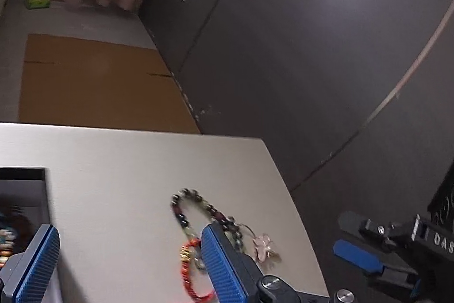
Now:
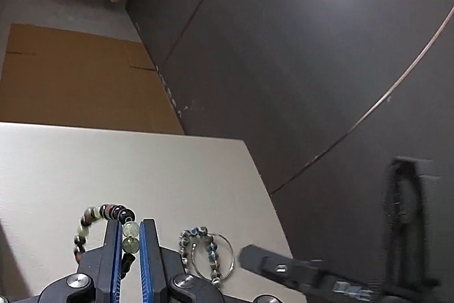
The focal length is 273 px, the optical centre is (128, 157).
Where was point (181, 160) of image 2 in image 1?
[207, 157]
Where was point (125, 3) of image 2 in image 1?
[138, 11]
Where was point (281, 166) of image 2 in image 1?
[297, 165]
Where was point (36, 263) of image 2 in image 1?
[80, 253]
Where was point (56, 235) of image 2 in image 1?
[101, 227]
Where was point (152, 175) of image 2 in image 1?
[181, 172]
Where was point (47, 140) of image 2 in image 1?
[83, 141]
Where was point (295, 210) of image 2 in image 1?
[312, 207]
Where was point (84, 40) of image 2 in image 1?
[100, 48]
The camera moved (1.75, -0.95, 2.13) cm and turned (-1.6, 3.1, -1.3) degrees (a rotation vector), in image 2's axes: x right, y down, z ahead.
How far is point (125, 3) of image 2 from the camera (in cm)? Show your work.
In image 1: (138, 11)
Lens distortion: too large to triangulate
Depth ≈ 151.6 cm
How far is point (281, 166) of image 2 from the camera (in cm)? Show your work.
In image 1: (297, 165)
Lens distortion: too large to triangulate
Depth ≈ 64.9 cm
